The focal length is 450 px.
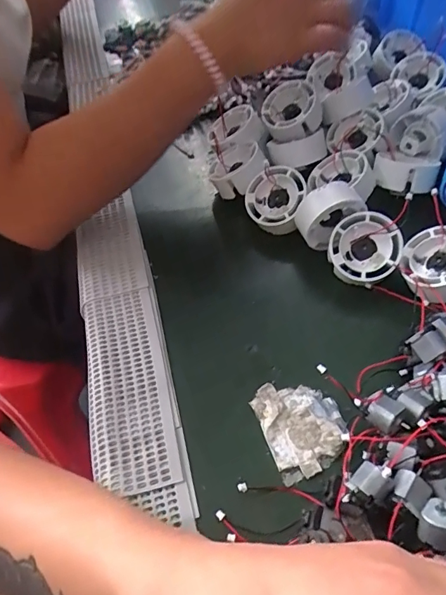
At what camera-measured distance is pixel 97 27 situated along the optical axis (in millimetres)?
665

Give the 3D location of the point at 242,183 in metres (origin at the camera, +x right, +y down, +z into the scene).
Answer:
(0.018, -0.105, 0.418)

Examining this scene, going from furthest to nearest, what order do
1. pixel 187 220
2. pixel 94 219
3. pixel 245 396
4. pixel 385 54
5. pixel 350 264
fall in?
pixel 385 54 → pixel 187 220 → pixel 94 219 → pixel 350 264 → pixel 245 396

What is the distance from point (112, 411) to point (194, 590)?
0.176 meters

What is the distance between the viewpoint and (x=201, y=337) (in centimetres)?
39.1

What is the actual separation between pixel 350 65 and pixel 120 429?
16.61 inches

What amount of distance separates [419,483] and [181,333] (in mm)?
214

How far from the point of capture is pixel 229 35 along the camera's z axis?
35.5 cm

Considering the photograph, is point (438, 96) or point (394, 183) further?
point (438, 96)

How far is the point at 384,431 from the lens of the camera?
0.268m

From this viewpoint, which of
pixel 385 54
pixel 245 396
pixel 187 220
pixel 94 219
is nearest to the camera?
pixel 245 396

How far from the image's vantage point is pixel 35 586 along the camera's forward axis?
0.221 metres

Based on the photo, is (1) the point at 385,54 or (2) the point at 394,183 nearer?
(2) the point at 394,183

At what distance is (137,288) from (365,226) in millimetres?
194

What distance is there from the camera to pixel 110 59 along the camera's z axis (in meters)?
0.676

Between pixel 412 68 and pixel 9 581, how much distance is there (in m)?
0.556

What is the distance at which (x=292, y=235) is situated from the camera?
402 millimetres

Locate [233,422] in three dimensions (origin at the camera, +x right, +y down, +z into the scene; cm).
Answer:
(0.7, 8.8, 31.8)

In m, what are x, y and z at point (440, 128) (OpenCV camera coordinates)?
(0.190, -0.147, 0.396)

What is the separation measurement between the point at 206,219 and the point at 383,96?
0.224 m

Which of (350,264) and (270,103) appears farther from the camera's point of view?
(270,103)

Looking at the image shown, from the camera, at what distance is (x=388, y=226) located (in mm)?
349

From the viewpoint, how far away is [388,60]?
0.503 m
